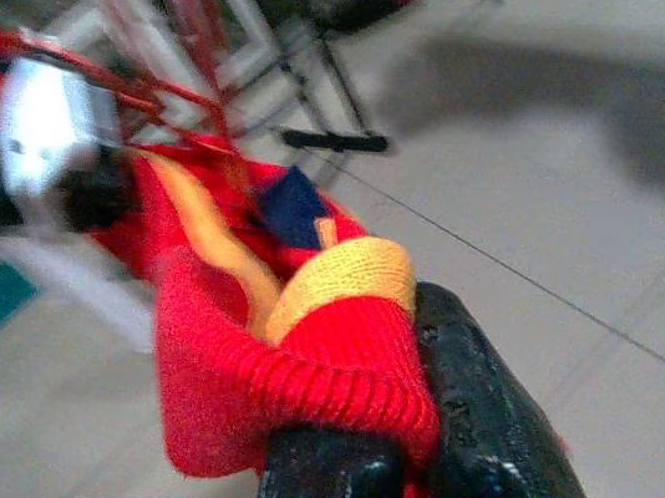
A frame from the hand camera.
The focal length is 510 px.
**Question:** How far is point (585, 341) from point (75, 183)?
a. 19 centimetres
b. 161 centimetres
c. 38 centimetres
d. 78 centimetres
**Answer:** d.

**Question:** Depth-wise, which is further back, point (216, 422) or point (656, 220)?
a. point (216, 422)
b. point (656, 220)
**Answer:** b.

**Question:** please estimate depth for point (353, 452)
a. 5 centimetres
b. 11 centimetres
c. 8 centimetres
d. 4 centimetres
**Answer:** a.

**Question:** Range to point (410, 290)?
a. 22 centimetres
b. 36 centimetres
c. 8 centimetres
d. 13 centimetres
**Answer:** c.

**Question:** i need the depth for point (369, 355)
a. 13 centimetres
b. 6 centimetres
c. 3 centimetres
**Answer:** b.

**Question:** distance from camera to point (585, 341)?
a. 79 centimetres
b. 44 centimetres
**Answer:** a.

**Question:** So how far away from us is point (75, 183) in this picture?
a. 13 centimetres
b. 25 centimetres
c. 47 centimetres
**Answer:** b.

